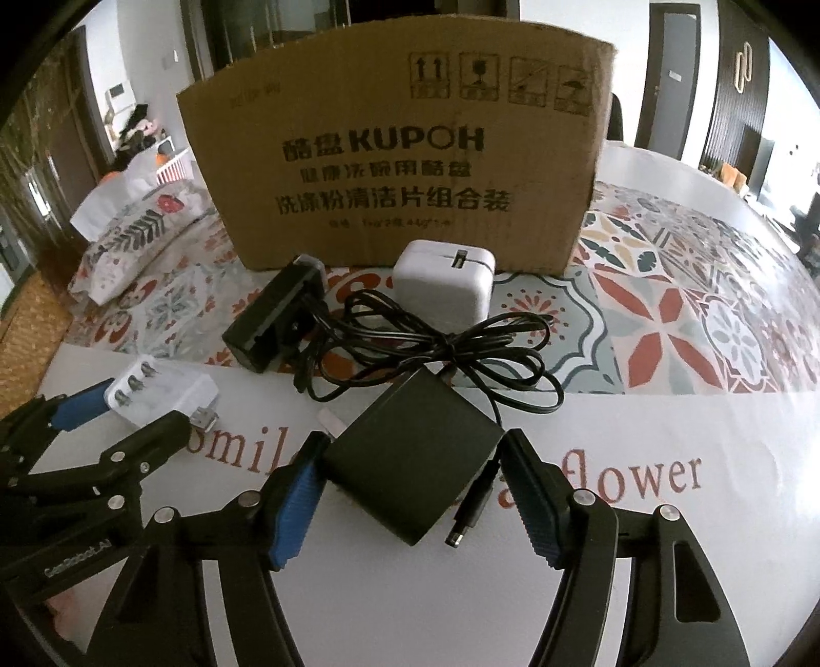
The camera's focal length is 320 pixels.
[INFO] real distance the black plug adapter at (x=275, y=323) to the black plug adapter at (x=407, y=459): 9.9 cm
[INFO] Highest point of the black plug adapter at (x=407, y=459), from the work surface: 3.5 cm
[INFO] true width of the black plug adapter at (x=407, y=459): 4.0 cm
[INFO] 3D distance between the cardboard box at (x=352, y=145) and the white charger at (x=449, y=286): 8.6 cm
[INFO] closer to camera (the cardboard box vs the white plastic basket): the cardboard box
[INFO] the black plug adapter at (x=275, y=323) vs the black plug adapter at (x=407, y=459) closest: the black plug adapter at (x=407, y=459)
